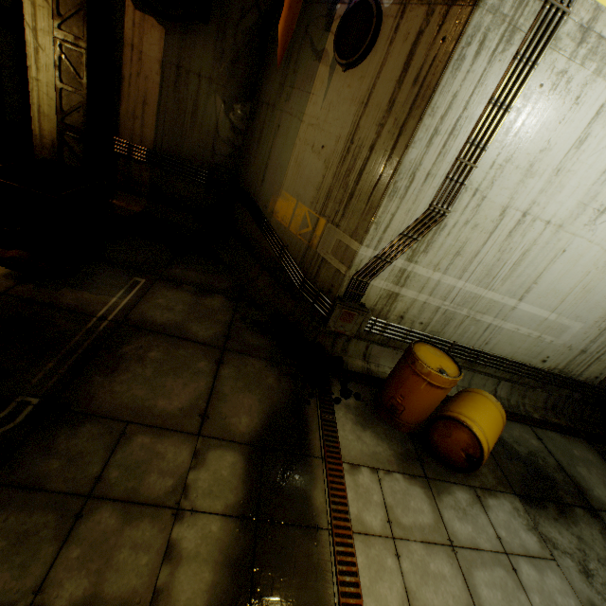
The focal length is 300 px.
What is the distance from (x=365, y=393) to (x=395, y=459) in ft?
3.68

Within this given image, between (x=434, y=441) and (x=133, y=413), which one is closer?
(x=133, y=413)

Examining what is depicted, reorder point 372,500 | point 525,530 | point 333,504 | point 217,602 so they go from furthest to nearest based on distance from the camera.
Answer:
point 525,530 > point 372,500 > point 333,504 > point 217,602

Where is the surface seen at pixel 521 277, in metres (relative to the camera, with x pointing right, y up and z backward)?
(3.57, 0.41, -4.96)

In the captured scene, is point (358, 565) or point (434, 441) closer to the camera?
point (358, 565)

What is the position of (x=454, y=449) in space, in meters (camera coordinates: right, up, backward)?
(2.08, -2.01, -4.17)

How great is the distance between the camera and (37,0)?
5.56m

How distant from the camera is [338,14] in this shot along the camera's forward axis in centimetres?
460

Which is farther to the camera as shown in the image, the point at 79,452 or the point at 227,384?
the point at 227,384

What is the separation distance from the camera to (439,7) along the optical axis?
3.51 m

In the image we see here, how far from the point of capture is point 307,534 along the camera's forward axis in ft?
9.75

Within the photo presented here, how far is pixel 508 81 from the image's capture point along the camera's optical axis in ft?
11.7

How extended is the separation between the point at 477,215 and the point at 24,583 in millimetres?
5966

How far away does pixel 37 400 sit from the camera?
312 cm

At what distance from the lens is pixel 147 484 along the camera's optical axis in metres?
2.85

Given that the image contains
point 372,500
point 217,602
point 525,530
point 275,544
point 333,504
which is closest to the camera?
point 217,602

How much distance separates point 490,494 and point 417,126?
5006mm

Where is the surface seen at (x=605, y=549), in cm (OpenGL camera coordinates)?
(408, -333, -409)

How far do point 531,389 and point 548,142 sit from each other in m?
4.85

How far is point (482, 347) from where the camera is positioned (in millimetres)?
5707

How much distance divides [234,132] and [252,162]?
87 centimetres

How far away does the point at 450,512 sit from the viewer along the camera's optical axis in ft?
12.2

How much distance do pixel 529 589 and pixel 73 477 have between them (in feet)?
15.8
